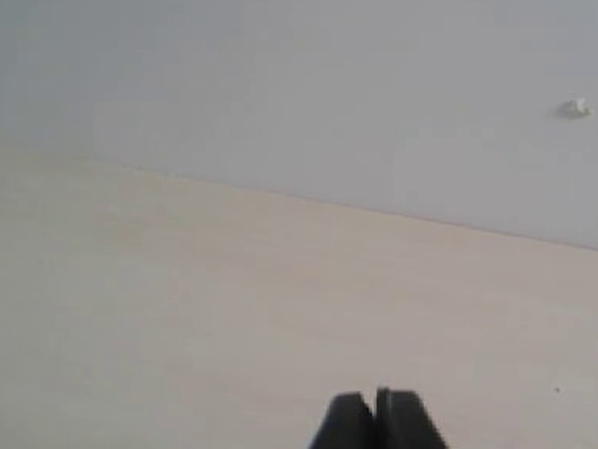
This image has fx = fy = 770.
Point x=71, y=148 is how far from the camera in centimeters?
70.6 centimeters
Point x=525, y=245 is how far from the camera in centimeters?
67.1 centimeters
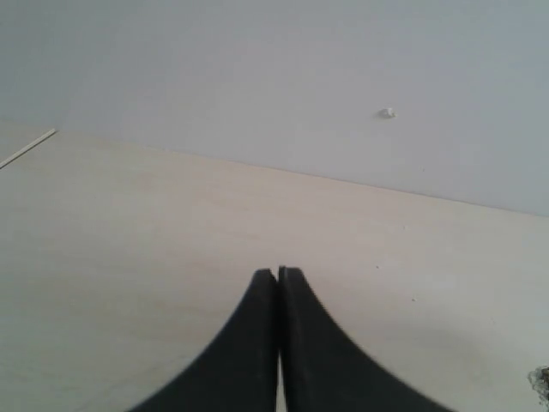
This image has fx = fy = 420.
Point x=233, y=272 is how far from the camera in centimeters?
45.3 centimeters
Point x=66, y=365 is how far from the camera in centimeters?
32.6 centimeters
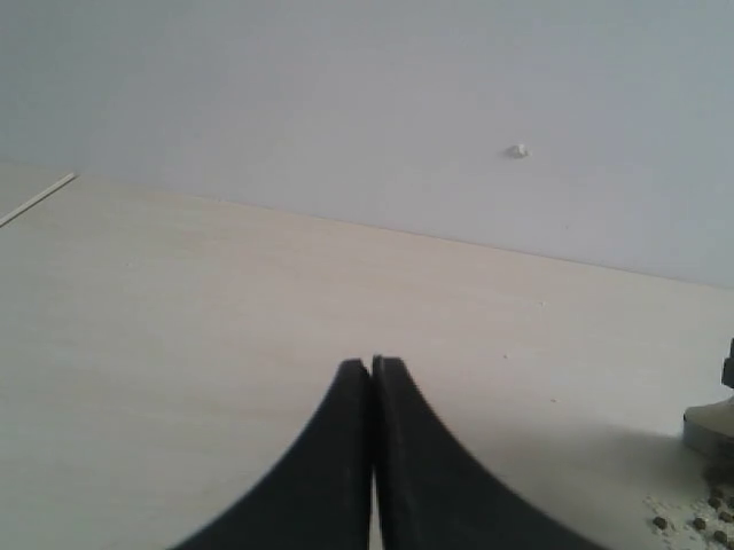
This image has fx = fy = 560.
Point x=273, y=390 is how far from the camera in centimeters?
42.0 centimeters
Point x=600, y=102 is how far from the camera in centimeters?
59.9 centimeters
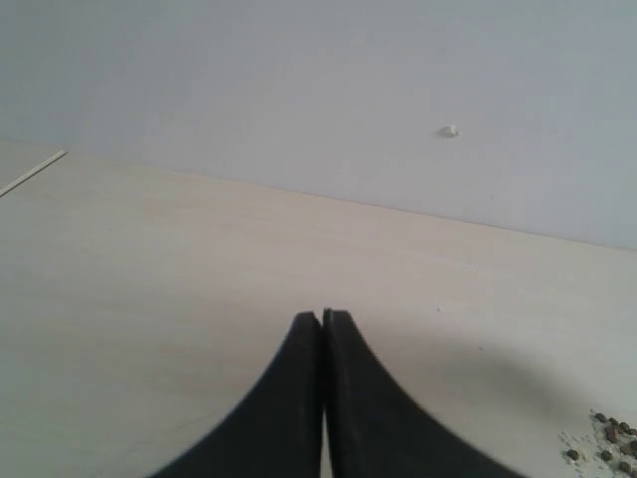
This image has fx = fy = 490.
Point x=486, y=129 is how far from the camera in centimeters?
62.9 centimeters
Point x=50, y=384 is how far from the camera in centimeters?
34.9 centimeters
